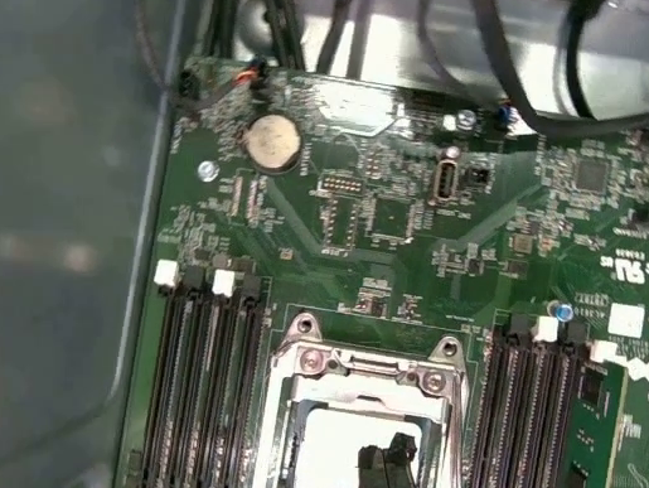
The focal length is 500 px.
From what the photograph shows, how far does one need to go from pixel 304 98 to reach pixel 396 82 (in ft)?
0.135

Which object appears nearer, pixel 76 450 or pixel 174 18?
pixel 76 450

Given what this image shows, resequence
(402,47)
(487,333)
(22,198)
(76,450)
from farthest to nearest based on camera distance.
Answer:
1. (402,47)
2. (487,333)
3. (76,450)
4. (22,198)

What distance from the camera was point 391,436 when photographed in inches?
7.06

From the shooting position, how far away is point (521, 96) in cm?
15.9

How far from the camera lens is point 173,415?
0.631 ft

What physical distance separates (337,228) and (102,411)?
10.8 cm

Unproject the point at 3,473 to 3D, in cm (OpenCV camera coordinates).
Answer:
(-8.3, 5.9, 13.0)

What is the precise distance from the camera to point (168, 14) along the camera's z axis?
18.3 cm

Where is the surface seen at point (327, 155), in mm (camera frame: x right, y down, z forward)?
(1, -34, 195)

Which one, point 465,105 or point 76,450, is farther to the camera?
point 465,105

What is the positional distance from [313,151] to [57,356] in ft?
0.364

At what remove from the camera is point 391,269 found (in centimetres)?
19.2

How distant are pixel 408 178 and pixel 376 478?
0.110 m

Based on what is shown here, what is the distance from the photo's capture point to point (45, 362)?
0.464 ft

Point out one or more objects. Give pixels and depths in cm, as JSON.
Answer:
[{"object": "cpu", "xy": [337, 452], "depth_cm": 18.2}, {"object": "round coin battery", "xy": [272, 141], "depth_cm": 19.0}, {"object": "green motherboard", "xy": [395, 218], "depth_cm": 19.3}]

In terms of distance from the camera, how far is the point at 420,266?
0.627ft

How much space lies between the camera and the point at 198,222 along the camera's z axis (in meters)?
0.196
